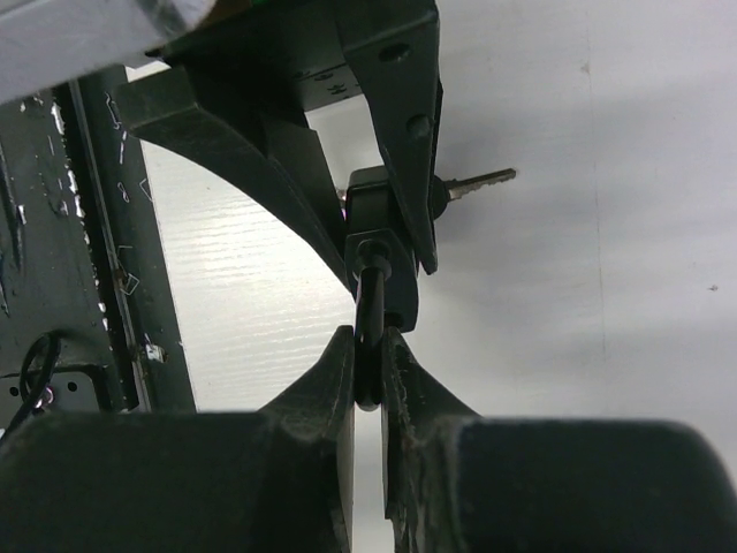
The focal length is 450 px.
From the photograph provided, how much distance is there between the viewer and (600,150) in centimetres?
22.2

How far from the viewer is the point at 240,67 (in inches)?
4.60

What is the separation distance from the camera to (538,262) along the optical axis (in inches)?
9.26

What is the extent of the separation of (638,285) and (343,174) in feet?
0.537

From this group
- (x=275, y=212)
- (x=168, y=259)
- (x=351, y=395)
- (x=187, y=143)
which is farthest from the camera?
(x=168, y=259)

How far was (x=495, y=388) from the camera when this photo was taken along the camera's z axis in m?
0.250

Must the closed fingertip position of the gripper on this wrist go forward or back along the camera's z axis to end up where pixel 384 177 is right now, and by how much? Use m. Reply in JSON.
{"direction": "forward", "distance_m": 0.031}

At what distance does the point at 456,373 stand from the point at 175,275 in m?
0.170

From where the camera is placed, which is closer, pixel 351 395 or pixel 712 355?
pixel 351 395

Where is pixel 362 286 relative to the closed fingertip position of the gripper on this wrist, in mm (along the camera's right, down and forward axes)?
(-3, -17, 1)

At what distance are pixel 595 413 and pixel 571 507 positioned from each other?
24.8 centimetres

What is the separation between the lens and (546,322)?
9.46 inches

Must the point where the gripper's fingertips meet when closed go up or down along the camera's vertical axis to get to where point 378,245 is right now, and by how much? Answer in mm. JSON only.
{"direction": "up", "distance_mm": 31}

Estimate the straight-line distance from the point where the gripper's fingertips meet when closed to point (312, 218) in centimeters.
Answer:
4.6

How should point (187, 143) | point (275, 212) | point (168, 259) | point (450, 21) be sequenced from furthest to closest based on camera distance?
point (168, 259) → point (450, 21) → point (275, 212) → point (187, 143)

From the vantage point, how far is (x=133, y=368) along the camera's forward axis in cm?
28.5

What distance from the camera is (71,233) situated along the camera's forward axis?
0.857 ft

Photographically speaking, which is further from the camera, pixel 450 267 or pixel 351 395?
pixel 450 267

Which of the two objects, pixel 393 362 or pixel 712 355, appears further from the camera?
pixel 712 355

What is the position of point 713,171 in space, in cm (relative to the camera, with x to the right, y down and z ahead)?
(16.6, -5.4, 21.7)

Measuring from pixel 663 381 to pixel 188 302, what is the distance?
268 millimetres

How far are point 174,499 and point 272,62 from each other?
117 millimetres

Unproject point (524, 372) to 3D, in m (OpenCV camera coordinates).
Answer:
(0.083, 0.050, 0.246)

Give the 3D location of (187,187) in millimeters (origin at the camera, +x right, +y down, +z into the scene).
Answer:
(-103, -53, 250)

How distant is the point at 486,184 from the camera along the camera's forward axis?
23.1cm

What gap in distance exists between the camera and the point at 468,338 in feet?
0.809

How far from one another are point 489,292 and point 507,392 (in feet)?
0.189
